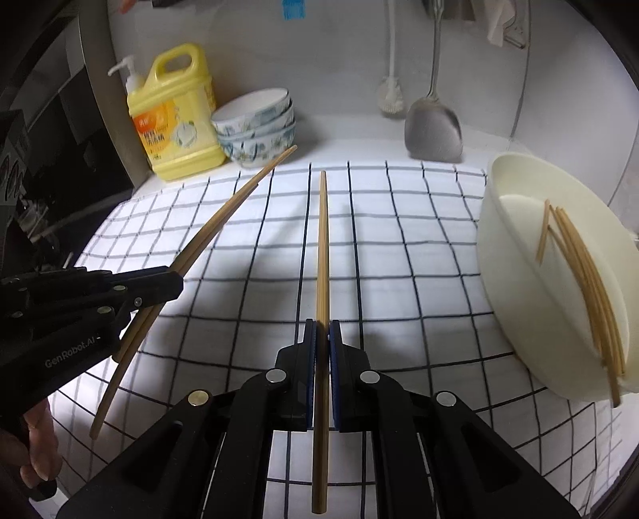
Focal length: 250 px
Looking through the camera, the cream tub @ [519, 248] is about 0.114 m away.
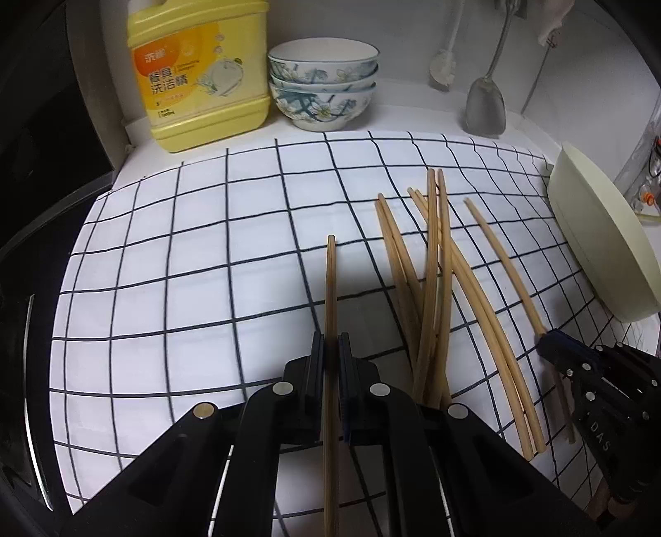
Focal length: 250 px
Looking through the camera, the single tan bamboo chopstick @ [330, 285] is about 0.154 m away.
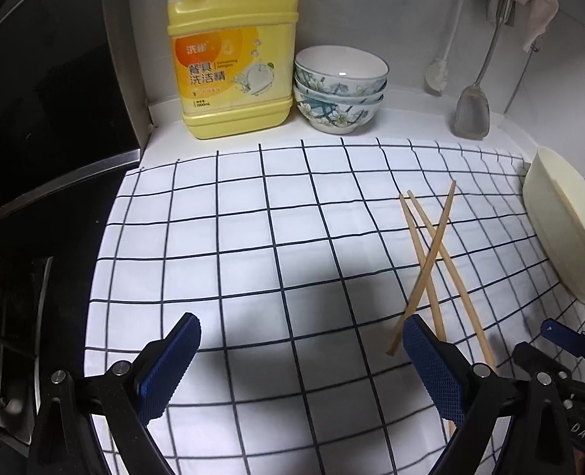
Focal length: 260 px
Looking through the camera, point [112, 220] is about 0.205 m away.
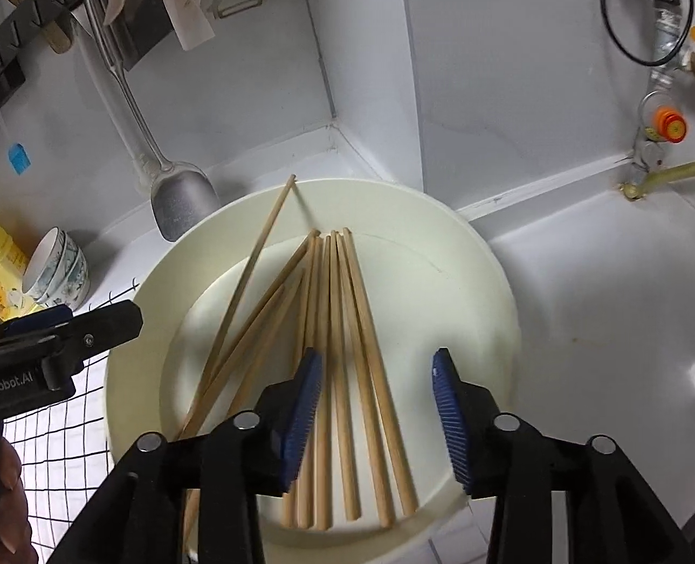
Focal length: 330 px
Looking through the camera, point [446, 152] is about 0.229 m away.
